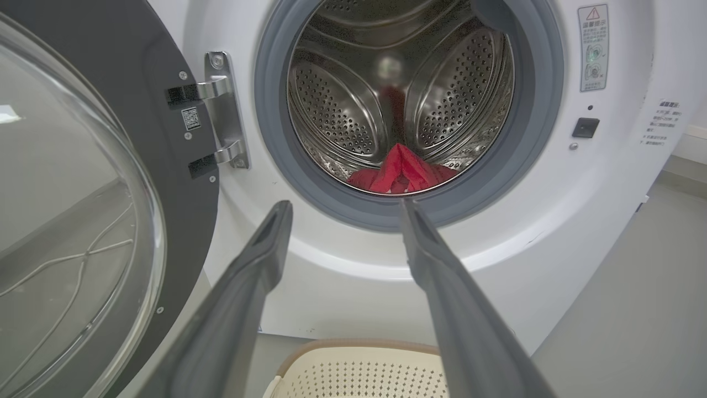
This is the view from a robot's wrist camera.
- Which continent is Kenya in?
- Kenya is in Africa.
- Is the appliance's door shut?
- No, the door is wide open.
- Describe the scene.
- A white front-loading washing machine stands with its round door swung open to the left, and some red fabric lies at the bottom of its metal drum. Two grey gripper fingers reach in from the lower edge of the view. A cream perforated basket sits on the floor in front of the machine.
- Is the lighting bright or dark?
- The scene is fairly bright and evenly lit.
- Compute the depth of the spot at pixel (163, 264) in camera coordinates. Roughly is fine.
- ~20 cm
